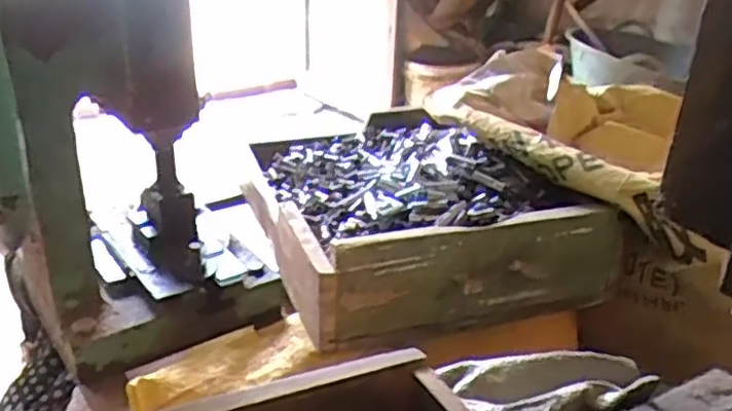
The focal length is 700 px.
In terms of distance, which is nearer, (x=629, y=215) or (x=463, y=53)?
(x=629, y=215)

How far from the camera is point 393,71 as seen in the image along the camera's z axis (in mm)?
2137

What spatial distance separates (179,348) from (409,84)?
1.770m

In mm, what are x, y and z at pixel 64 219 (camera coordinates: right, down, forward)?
(-271, 12, 633)

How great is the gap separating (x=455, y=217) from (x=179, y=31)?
0.327m

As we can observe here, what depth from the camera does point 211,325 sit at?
72.0 cm

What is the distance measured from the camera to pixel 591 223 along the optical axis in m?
0.734

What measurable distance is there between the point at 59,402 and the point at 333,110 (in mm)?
1987

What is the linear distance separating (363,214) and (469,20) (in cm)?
171.8

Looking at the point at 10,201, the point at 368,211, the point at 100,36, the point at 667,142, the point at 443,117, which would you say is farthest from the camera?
the point at 667,142

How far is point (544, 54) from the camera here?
1040 millimetres

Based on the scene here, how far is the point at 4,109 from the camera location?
0.458 m

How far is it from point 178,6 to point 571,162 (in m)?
0.430

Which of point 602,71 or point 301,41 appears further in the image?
point 301,41

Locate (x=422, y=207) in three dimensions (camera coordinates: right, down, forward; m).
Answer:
(0.060, 0.002, 0.749)

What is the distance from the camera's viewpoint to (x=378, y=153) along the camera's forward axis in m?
1.000

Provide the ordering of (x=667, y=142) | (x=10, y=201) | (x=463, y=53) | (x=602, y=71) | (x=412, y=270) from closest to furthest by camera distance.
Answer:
(x=10, y=201) → (x=412, y=270) → (x=667, y=142) → (x=602, y=71) → (x=463, y=53)

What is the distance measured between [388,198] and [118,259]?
0.291m

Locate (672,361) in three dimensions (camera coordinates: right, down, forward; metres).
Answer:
(0.363, 0.184, 0.831)

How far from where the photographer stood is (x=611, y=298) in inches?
30.71

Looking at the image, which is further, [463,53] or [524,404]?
[463,53]

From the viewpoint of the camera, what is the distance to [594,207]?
74.8 centimetres

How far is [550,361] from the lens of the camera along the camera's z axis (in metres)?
0.579
